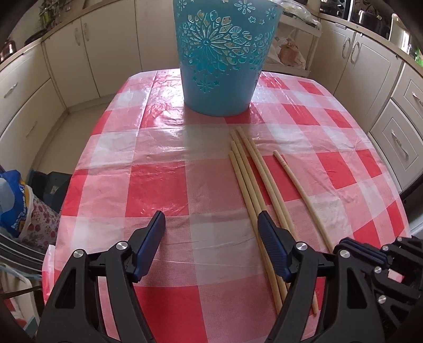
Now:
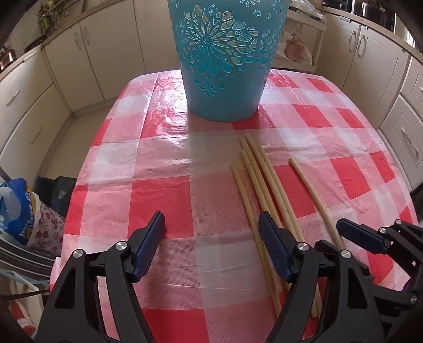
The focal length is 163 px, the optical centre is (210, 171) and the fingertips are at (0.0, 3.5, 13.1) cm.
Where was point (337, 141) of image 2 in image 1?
[324, 137]
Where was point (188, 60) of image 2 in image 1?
[187, 59]
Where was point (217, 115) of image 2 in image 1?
[212, 110]
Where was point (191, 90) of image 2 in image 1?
[189, 86]
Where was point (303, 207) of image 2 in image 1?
[290, 193]
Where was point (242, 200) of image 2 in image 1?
[234, 183]
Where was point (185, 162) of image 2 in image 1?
[181, 150]
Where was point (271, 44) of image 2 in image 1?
[264, 47]
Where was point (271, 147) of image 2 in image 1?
[261, 139]
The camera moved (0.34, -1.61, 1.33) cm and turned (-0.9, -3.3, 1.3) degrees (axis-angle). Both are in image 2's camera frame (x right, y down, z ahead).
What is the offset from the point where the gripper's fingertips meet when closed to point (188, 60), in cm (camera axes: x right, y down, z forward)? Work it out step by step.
In image 1: (187, 59)
Lens distortion: too large to triangulate
Depth ≈ 13.6 cm
Right of the camera ≈ -2.2 cm
Down from the camera ≈ -11.2 cm
Offset = (right, down, depth) − fingertips = (-2.2, -11.2, 13.6) − (0.0, 3.5, 13.1) = (-2.2, -14.7, 0.5) cm
Between the fingers? no
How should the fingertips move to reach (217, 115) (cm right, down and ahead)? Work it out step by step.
In image 1: (212, 110)
Lens distortion: small
Without the rotation = (212, 110) rotated by (0.9, 3.3, -1.3) degrees = (220, 107)
Shift in y = 107 − 115 = -8 px, too small to triangulate
Depth ≈ 18.2 cm
Right of the camera ≈ 0.9 cm
Down from the camera ≈ -6.5 cm
Offset = (right, down, depth) − fingertips = (0.9, -6.5, 18.2) − (0.0, 3.5, 13.1) = (0.9, -10.0, 5.1) cm
Between the fingers? no
